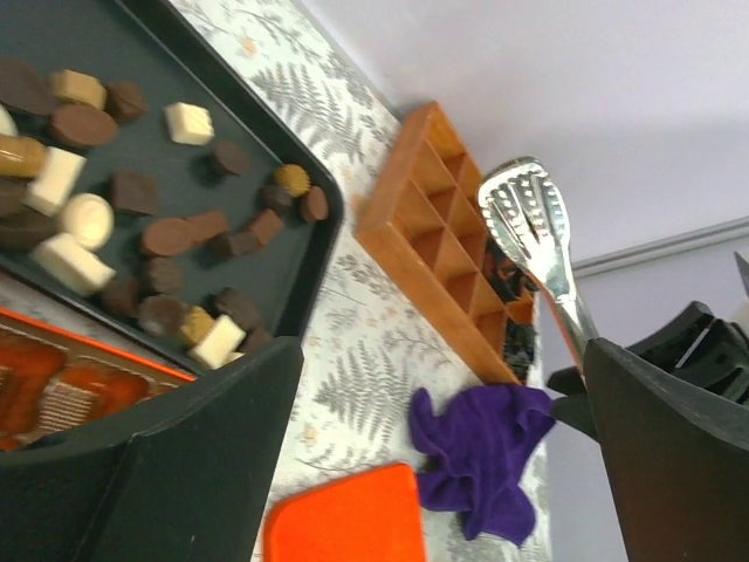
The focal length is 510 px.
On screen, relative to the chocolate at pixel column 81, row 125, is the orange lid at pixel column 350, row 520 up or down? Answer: Down.
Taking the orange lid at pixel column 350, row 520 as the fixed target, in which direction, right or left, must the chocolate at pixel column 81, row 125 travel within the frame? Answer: Right.
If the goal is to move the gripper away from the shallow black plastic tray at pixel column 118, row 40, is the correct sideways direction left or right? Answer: Right.
